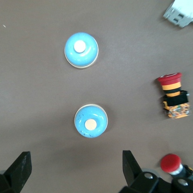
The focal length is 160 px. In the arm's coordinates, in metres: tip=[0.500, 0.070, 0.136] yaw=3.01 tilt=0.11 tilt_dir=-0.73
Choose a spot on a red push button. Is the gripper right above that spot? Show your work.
Red push button: at (170, 162)
Going straight down, the gripper lands at: (85, 128)
Offset right in the image ≈ 0.151 m
Offset up in the image ≈ -0.069 m
Image right, in the arm's axes = (cos(yaw), sin(yaw)) = (cos(3.01), sin(3.01)) = (-0.991, 0.131)
Image up, in the arm's axes = (-sin(yaw), cos(yaw)) = (-0.131, -0.991)
Move = offset right × image right + offset up × image up = 0.151 × (-0.991, 0.131) + (-0.069) × (-0.131, -0.991) = (-0.141, 0.088) m
Target = tip + move = (0.500, 0.070) + (-0.141, 0.088) = (0.359, 0.158) m
Distance to move = √((-0.141)² + 0.088²) = 0.166 m
Lined up (within 0.02 m)? 0.166 ≥ 0.02, so no
